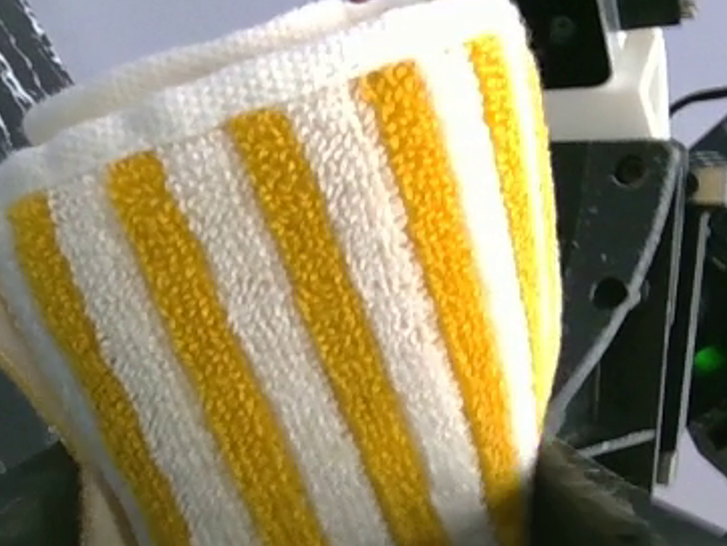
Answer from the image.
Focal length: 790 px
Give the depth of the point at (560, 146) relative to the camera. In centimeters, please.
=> 22.2
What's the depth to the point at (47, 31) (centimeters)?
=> 76.6
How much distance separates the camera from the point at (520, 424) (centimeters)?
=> 11.4
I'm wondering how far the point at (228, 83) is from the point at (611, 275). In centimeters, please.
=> 13.1
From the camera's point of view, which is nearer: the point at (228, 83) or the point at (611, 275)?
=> point at (228, 83)
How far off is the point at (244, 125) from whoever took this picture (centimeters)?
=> 9.2
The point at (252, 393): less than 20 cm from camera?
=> yes
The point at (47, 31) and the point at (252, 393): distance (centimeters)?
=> 77.0
